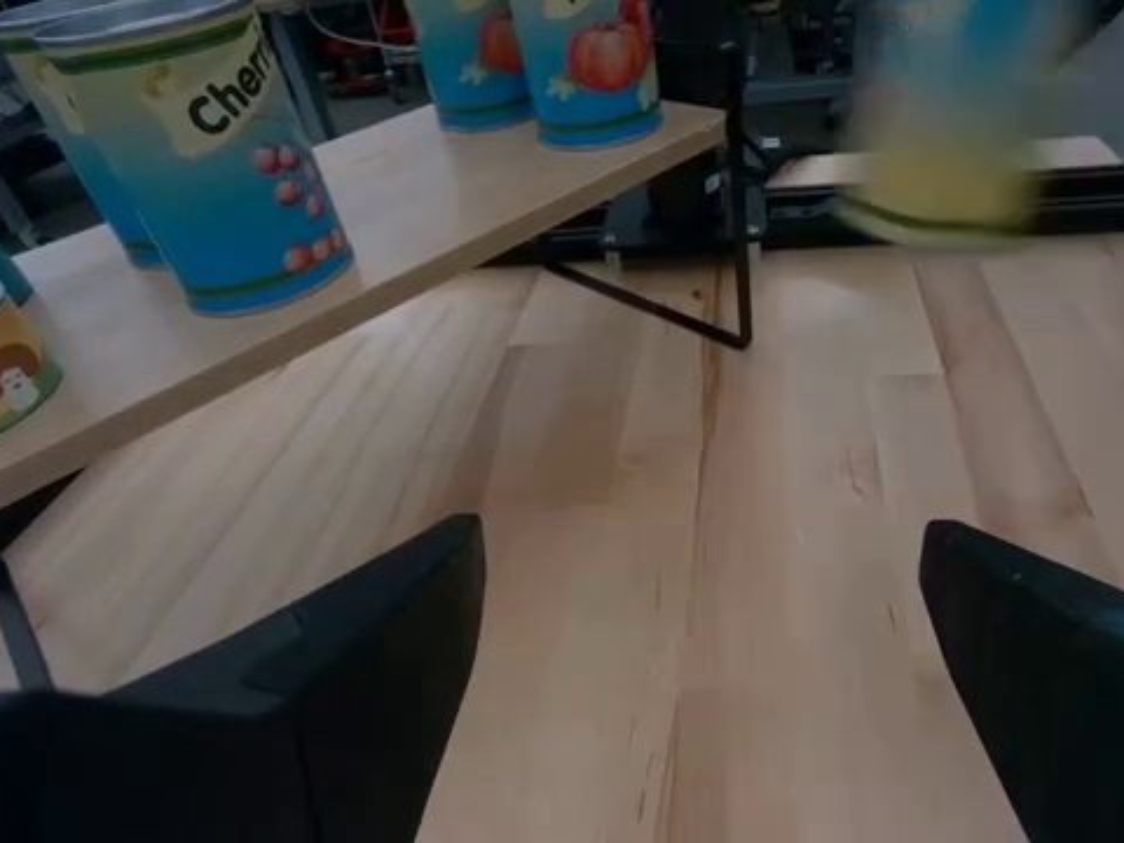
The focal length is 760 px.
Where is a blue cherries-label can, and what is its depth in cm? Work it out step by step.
Pixel: (169, 69)
Endpoints: (126, 185), (289, 103)
Size in pixels = √((289 - 126)² + (185 - 103)²) = 182 px
Physical size ≈ 6.1 cm
Distance from the camera = focal length · physical size / size in pixels = 760 · 6.1 / 182 = 25.5 cm
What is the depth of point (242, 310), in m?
0.284
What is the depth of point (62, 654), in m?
0.359
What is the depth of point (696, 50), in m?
0.388
